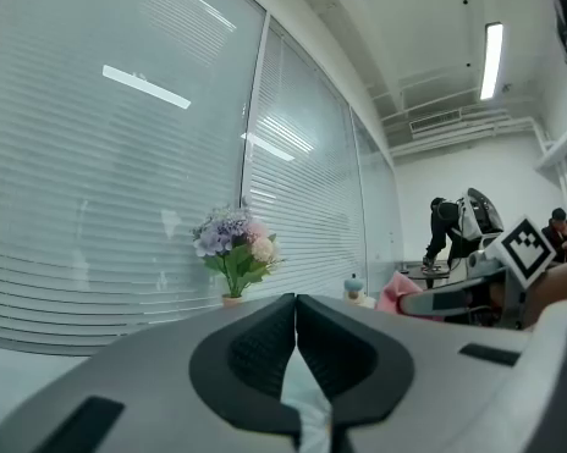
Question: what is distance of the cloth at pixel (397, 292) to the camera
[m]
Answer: 0.207 m.

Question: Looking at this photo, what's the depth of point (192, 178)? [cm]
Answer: 44.3 cm.

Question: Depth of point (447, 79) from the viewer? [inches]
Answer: 64.1 in.

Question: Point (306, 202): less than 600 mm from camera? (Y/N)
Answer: N.

